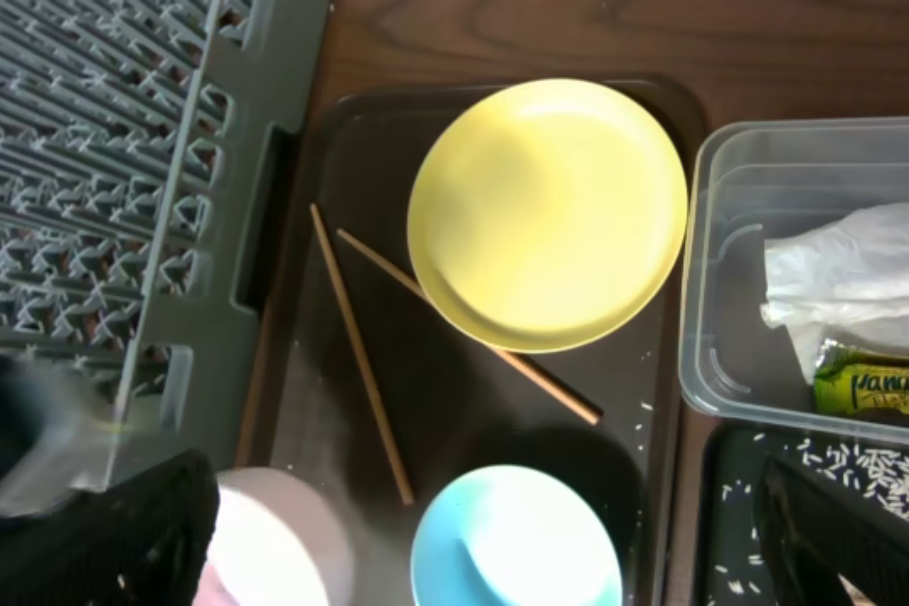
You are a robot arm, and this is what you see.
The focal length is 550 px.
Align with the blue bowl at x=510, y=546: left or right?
right

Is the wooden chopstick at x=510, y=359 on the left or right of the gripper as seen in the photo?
right

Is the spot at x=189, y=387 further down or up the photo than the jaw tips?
up

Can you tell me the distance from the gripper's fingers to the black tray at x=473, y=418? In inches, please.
10.8 in

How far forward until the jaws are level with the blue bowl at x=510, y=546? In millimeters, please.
174 mm

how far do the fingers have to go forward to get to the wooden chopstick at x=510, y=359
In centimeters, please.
24.1 cm

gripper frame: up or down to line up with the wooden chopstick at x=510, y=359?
down

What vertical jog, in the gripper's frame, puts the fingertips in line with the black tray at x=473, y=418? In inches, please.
down by 6.0 in

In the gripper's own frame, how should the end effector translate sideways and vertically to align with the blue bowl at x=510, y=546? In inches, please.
right by 0.8 in, down by 8.2 in

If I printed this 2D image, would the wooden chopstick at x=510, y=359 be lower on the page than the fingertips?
no

